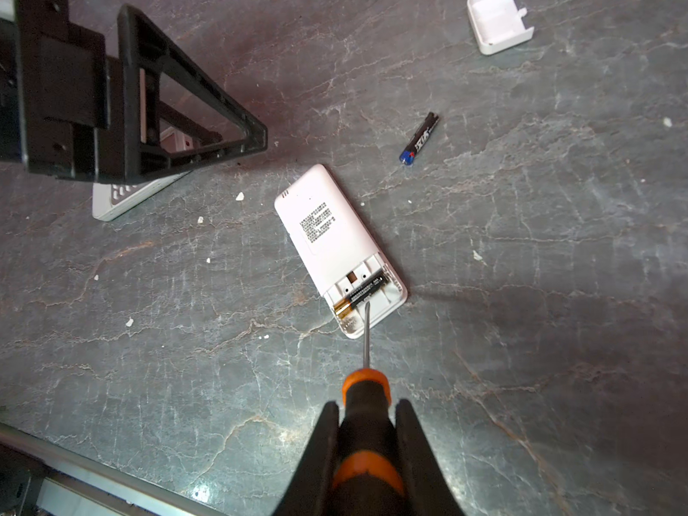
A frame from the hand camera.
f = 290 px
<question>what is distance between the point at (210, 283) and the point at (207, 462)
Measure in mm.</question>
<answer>134 millimetres</answer>
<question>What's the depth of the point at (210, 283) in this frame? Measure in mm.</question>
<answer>276 millimetres</answer>
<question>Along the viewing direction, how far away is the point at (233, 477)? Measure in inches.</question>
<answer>8.8 inches</answer>
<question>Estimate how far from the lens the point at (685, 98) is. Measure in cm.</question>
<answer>16.6 centimetres</answer>
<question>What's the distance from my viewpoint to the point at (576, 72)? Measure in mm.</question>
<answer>195 millimetres</answer>
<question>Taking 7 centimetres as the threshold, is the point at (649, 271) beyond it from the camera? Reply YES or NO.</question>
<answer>YES</answer>
